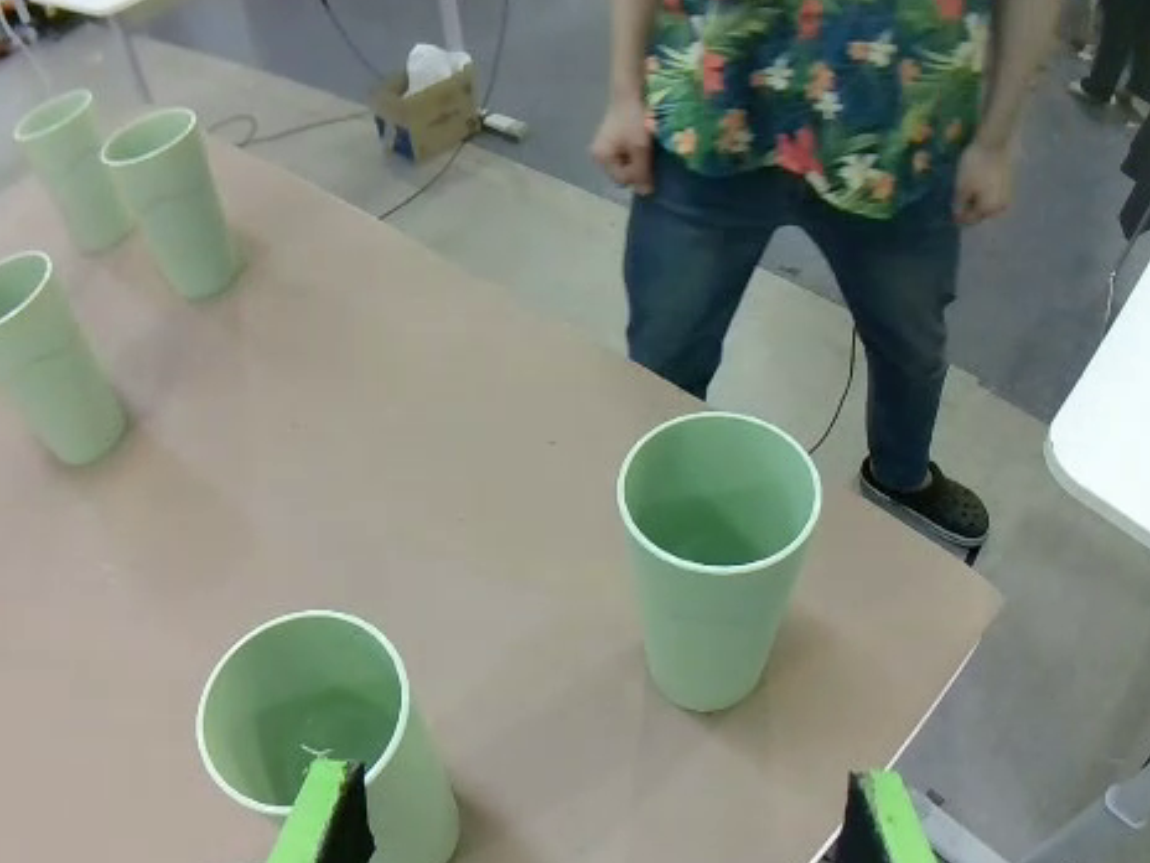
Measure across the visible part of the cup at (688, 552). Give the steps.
Real size ≈ 7.7 cm
Edges: (624, 531), (791, 587)
Size in the image = sqrt((791 - 624)^2 + (587 - 531)^2) = 176 px
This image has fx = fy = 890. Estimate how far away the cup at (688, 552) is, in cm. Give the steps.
Depth = focal length * real size / size in the image = 890 * 7.7 / 176 = 38.9 cm
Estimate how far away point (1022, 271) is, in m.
2.06
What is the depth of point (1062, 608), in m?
1.48
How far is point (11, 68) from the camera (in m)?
3.90
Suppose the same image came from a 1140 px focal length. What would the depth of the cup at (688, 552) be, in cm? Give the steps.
Depth = focal length * real size / size in the image = 1140 * 7.7 / 176 = 49.9 cm
